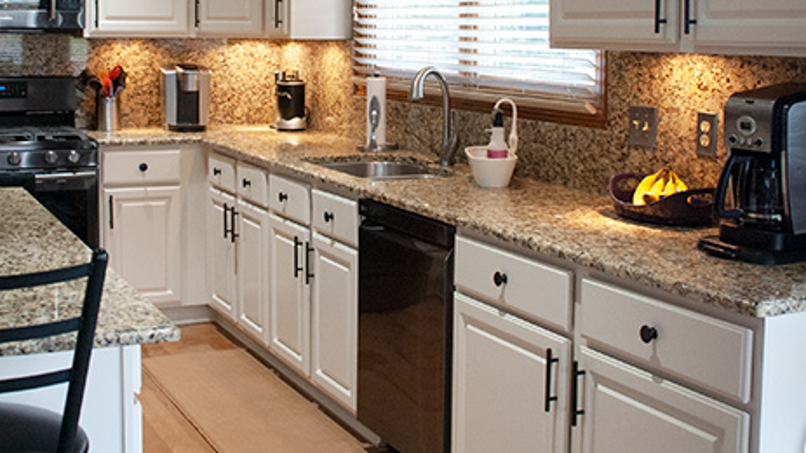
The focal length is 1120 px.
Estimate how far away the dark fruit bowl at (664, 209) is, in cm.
279.2
